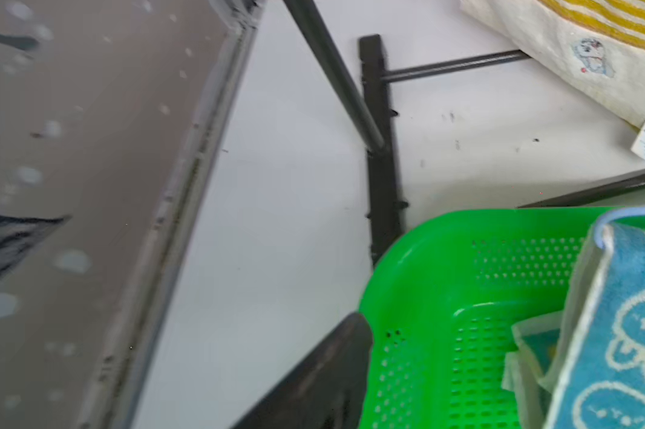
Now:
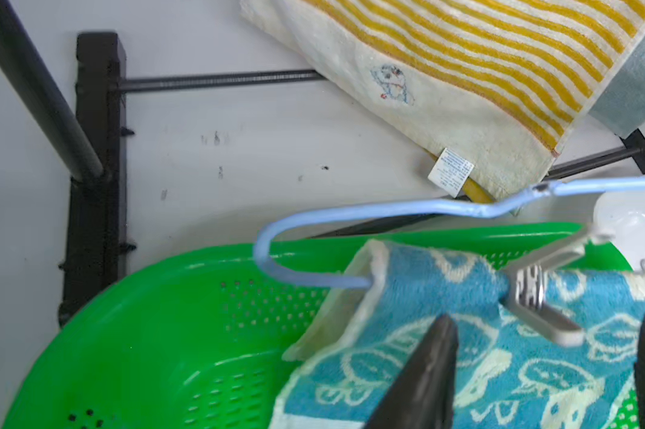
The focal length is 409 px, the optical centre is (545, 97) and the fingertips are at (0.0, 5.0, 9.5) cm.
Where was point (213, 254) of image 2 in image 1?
[464, 216]
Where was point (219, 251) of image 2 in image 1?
[469, 214]
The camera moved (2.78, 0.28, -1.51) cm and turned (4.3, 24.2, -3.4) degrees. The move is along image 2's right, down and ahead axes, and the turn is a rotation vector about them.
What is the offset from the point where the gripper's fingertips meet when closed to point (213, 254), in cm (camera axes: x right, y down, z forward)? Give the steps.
Same point in image 1: (464, 216)
Lens distortion: small, but non-square pixels can throw off triangulation
Estimated depth ≈ 24.9 cm
Right of the camera ≈ -20.3 cm
Down from the camera ≈ 9.0 cm
Offset = (right, down, depth) - fingertips = (-20.3, 9.0, 24.9) - (0.0, 5.0, 9.5) = (-20.3, 4.0, 15.4) cm
If I closed now, would that point be between the fingertips? no
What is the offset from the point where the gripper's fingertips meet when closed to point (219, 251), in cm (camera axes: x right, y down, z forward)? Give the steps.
Same point in image 1: (469, 214)
Lens distortion: small
With the camera's turn undone = (469, 214) rotated by (-4.3, -24.2, 3.4) degrees = (246, 265)
Disparity in x = 246 - 219 = 27 px
Pixels from centre = 246 - 545 = -299 px
Depth = (focal length · move right - pixels from centre · move ahead) / disparity = (409 · 2.78 - (-299) · (-1.51)) / 27 = (1137.02 - 451.49) / 27 = 685.53 / 27 = 25.4 cm
Right of the camera ≈ -20.2 cm
Down from the camera ≈ 9.0 cm
Offset = (right, down, depth) - fingertips = (-20.2, 9.0, 25.4) - (0.0, 5.0, 9.5) = (-20.2, 4.0, 15.9) cm
If I closed now, would that point be between the fingertips? no
